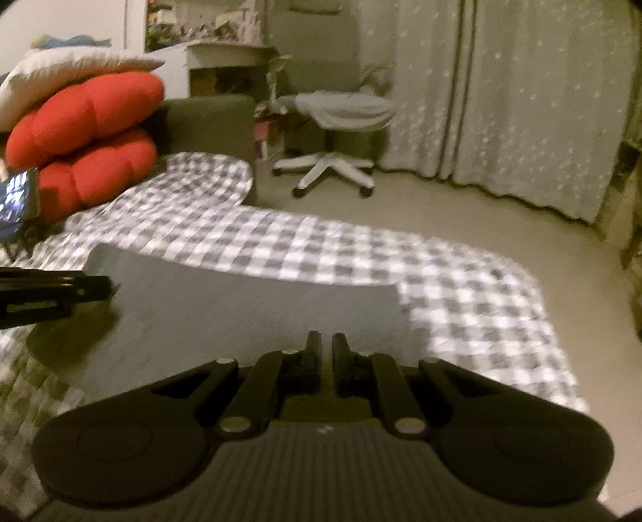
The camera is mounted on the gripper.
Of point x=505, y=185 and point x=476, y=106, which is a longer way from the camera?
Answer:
Point x=505, y=185, I'd say.
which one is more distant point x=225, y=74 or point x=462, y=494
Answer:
It would be point x=225, y=74.
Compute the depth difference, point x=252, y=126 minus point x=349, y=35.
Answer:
Depth difference is -0.62 meters.
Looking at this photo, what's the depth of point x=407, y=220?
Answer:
I'd estimate 1.29 meters.
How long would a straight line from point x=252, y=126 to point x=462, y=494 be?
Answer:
I'd say 0.78 meters.
